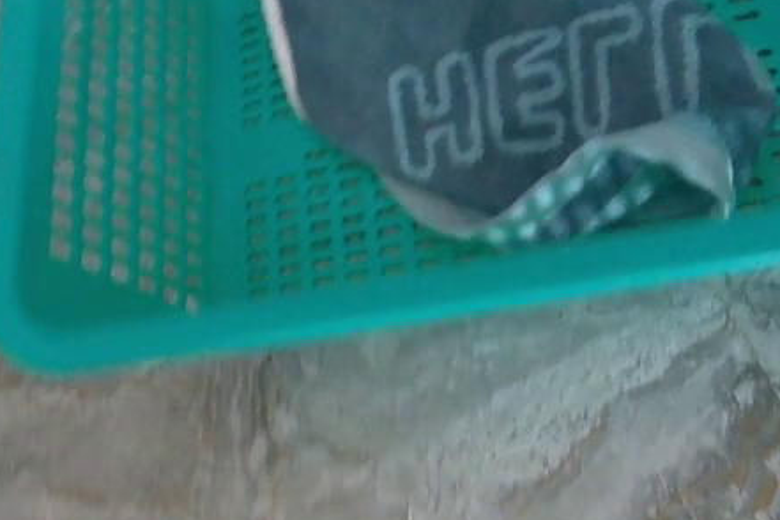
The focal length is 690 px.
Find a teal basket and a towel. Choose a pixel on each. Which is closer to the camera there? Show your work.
Teal basket: at (174, 220), depth ≈ 29.3 cm
Towel: at (535, 87), depth ≈ 26.3 cm
Comparison: 26.3 < 29.3
Closer: towel
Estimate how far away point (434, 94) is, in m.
0.277
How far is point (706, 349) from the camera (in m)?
0.248
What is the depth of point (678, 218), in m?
0.245
